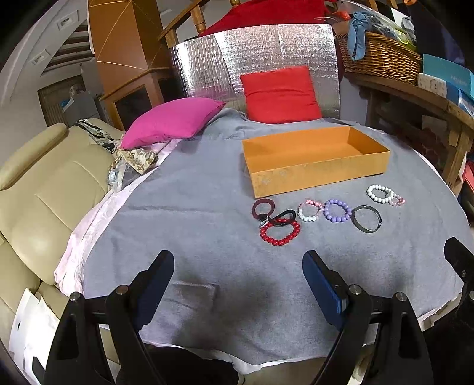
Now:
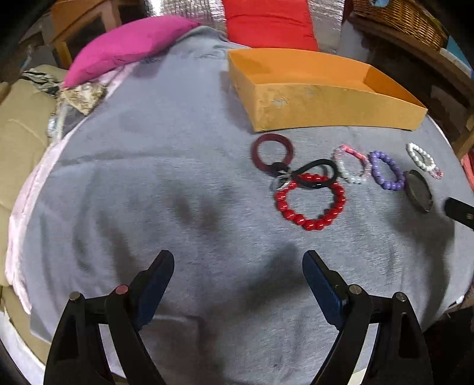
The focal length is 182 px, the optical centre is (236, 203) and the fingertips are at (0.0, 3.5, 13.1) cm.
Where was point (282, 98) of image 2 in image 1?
[267, 179]
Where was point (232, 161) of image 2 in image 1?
[241, 215]
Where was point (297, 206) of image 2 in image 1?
[271, 234]
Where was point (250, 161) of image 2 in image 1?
[251, 214]
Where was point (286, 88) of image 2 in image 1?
[268, 173]
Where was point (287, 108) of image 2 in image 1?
[271, 184]
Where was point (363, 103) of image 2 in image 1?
[324, 170]
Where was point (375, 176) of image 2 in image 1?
[326, 215]
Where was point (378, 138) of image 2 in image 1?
[338, 189]
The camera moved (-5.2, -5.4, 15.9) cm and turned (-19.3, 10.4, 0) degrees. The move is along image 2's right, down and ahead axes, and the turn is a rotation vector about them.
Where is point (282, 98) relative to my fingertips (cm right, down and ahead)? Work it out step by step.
In image 1: (267, 179)
Lens distortion: too large to triangulate
Estimated depth: about 16.8 cm
Right of the camera: about 4.9 cm
Down from the camera: about -11.3 cm
From the fingertips = (right, down, depth) - fingertips = (4.9, -11.3, 16.8) - (0.0, 3.5, 13.1) = (4.9, -14.8, 3.7) cm
Between the fingers? no
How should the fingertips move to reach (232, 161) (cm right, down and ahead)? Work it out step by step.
In image 1: (241, 215)
Lens distortion: small
Corrected for the turn = (241, 215) rotated by (19.3, -10.4, 0) degrees = (207, 152)
Disparity in x = 207 - 232 = -25 px
Pixels from centre = 207 - 236 = -29 px
Depth = (focal length * move right - pixels from centre * move ahead) / disparity = (182 * (-5.2) - (-29) * 15.9) / (-25) = (-946.4 - (-461.1)) / (-25) = -485.3 / (-25) = 19.4 cm
Right of the camera = (x - centre x) * depth / focal length = (232 - 236) * 19.4 / 182 = -0.4 cm
Down from the camera = (y - centre y) * depth / focal length = (161 - 203) * 19.4 / 182 = -4.5 cm
From the fingertips = (right, down, depth) - fingertips = (-0.4, -4.5, 19.4) - (0.0, 3.5, 13.1) = (-0.4, -8.0, 6.3) cm
Between the fingers? no
